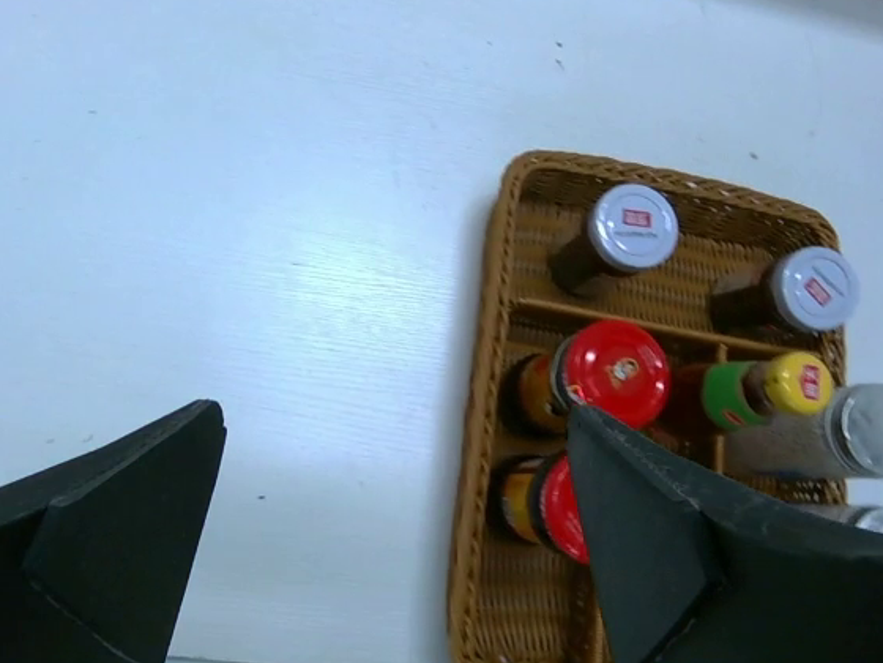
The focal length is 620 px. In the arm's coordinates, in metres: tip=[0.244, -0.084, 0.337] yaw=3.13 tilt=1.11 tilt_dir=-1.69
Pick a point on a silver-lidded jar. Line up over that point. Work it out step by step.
Silver-lidded jar: pixel (872, 433)
Going straight down, the gripper lands at: (318, 462)
Offset right in the image ≈ 0.320 m
Offset up in the image ≈ 0.015 m
Image right, in the arm's axes = (cos(yaw), sin(yaw)) = (cos(3.13), sin(3.13)) = (-1.000, 0.012)
Image up, in the arm's axes = (-sin(yaw), cos(yaw)) = (-0.012, -1.000)
Move = offset right × image right + offset up × image up = 0.320 × (-1.000, 0.012) + 0.015 × (-0.012, -1.000) = (-0.320, -0.011) m
New position = tip + move = (0.244, -0.084) + (-0.320, -0.011) = (-0.076, -0.095) m
Distance to move = √((-0.320)² + (-0.011)²) = 0.320 m
Lined up before the move (within 0.02 m)? 0.320 ≥ 0.02, so no
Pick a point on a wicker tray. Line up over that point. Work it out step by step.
Wicker tray: pixel (529, 646)
Going straight down, the gripper lands at: (318, 462)
Offset right in the image ≈ 0.160 m
Offset up in the image ≈ -0.134 m
Image right, in the arm's axes = (cos(yaw), sin(yaw)) = (cos(3.13), sin(3.13)) = (-1.000, 0.012)
Image up, in the arm's axes = (-sin(yaw), cos(yaw)) = (-0.012, -1.000)
Move = offset right × image right + offset up × image up = 0.160 × (-1.000, 0.012) + (-0.134) × (-0.012, -1.000) = (-0.158, 0.136) m
New position = tip + move = (0.244, -0.084) + (-0.158, 0.136) = (0.086, 0.052) m
Distance to move = √((-0.158)² + 0.136²) = 0.208 m
Lined up before the move (within 0.02 m)? 0.208 ≥ 0.02, so no
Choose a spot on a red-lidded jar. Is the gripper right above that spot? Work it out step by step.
Red-lidded jar: pixel (609, 367)
Going straight down, the gripper lands at: (318, 462)
Offset right in the image ≈ 0.158 m
Offset up in the image ≈ 0.052 m
Image right, in the arm's axes = (cos(yaw), sin(yaw)) = (cos(3.13), sin(3.13)) = (-1.000, 0.012)
Image up, in the arm's axes = (-sin(yaw), cos(yaw)) = (-0.012, -1.000)
Move = offset right × image right + offset up × image up = 0.158 × (-1.000, 0.012) + 0.052 × (-0.012, -1.000) = (-0.159, -0.050) m
New position = tip + move = (0.244, -0.084) + (-0.159, -0.050) = (0.085, -0.134) m
Distance to move = √((-0.159)² + (-0.050)²) = 0.167 m
Lined up (within 0.02 m)? 0.167 ≥ 0.02, so no
